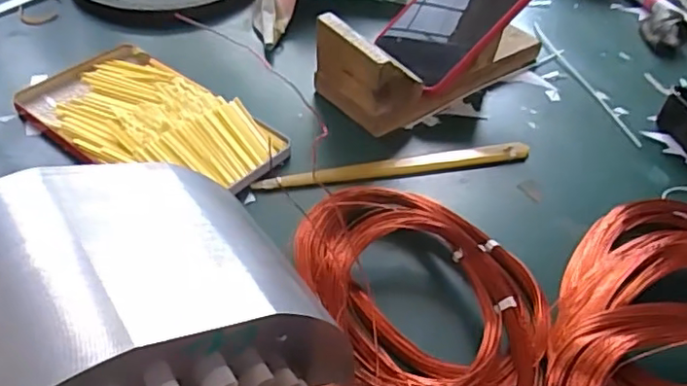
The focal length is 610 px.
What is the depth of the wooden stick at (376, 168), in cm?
46.1
